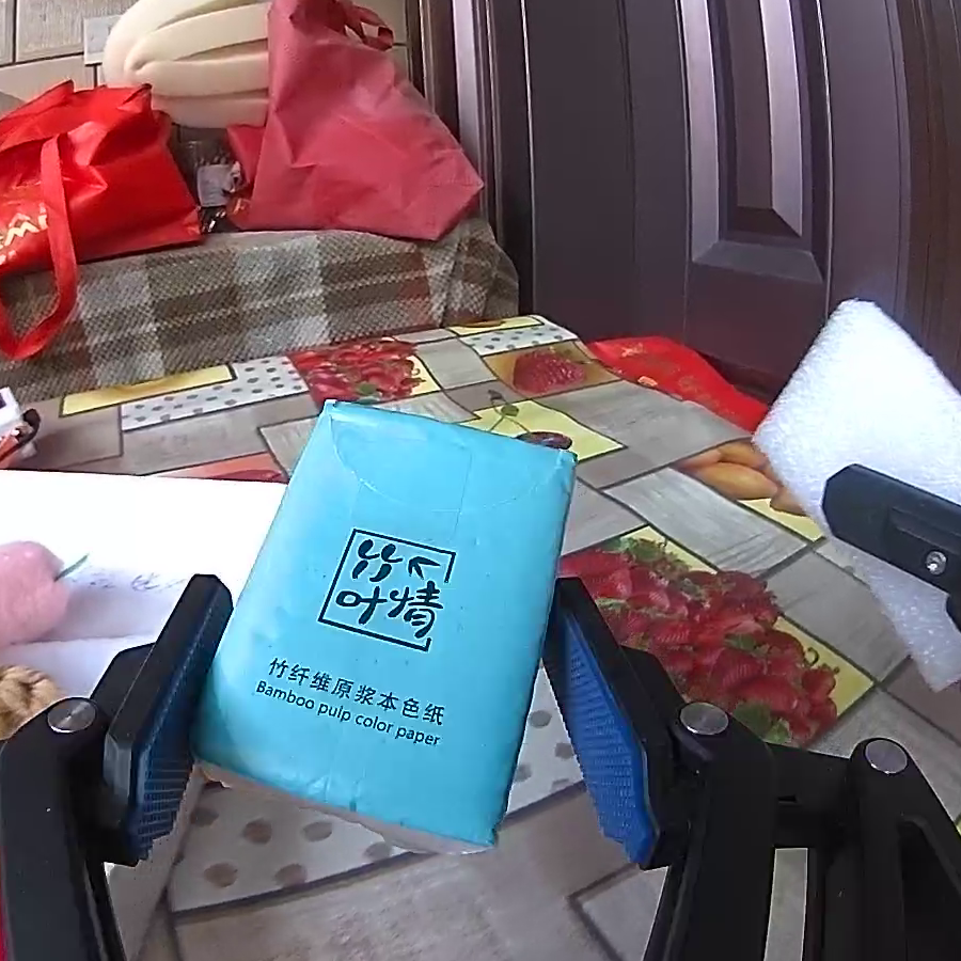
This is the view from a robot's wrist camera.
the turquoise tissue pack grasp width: 4.7 cm
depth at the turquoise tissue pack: 9.0 cm
